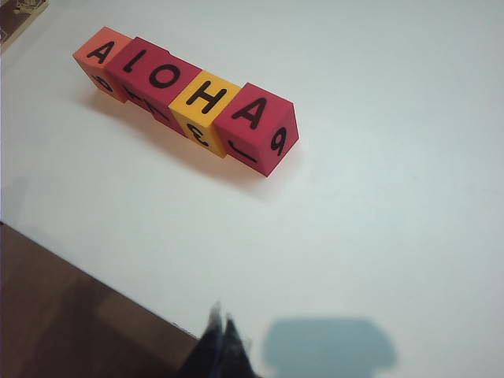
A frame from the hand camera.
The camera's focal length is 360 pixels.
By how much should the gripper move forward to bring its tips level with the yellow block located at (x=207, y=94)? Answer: about 25.4 centimetres
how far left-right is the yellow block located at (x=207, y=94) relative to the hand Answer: left by 4.0 centimetres
